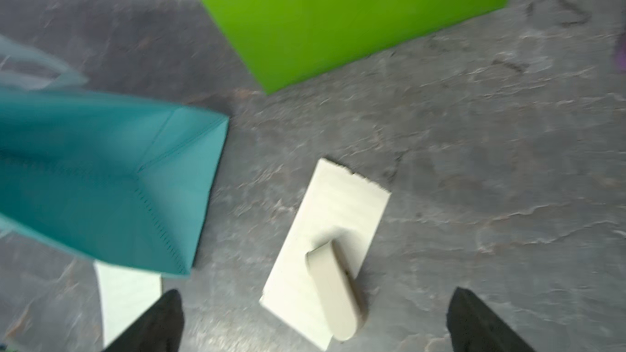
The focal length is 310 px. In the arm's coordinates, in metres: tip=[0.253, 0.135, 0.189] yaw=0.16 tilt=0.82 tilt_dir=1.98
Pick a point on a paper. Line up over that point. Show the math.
Paper: pixel (342, 207)
Where the gripper would land: (370, 271)
Error right in the picture ≈ -0.022 m
Error up in the picture ≈ 0.050 m
Picture right, in the arm's axes = (cos(yaw), sin(yaw)) = (cos(0.16), sin(0.16)) = (0.987, 0.159)
Picture up, in the arm's axes = (-sin(yaw), cos(yaw)) = (-0.159, 0.987)
Move = error right × picture right + error up × picture up = -0.022 × (0.987, 0.159) + 0.050 × (-0.159, 0.987) = (-0.030, 0.046) m
Goal = tip + move = (0.253, 0.135) + (-0.030, 0.046) = (0.223, 0.181) m
Length of the move = √((-0.030)² + 0.046²) = 0.055 m
Lined up before moving (within 0.02 m)? 0.055 ≥ 0.02, so no
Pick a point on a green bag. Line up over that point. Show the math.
Green bag: pixel (302, 14)
Where the gripper would land: (370, 271)
Error right in the picture ≈ -0.037 m
Error up in the picture ≈ 0.180 m
Picture right, in the arm's axes = (cos(yaw), sin(yaw)) = (cos(0.16), sin(0.16)) = (0.987, 0.159)
Picture up, in the arm's axes = (-sin(yaw), cos(yaw)) = (-0.159, 0.987)
Move = error right × picture right + error up × picture up = -0.037 × (0.987, 0.159) + 0.180 × (-0.159, 0.987) = (-0.065, 0.172) m
Goal = tip + move = (0.253, 0.135) + (-0.065, 0.172) = (0.188, 0.307) m
Length of the move = √((-0.065)² + 0.172²) = 0.184 m
Lined up before moving (within 0.02 m)? 0.184 ≥ 0.02, so no
